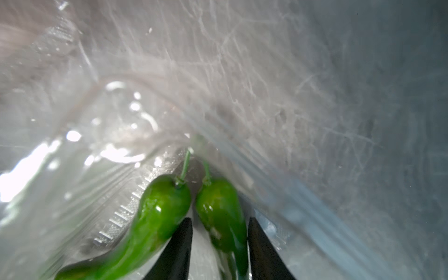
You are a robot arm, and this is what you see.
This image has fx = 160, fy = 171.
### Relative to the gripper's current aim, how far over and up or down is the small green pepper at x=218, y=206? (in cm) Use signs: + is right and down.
[-0.1, -2.3]

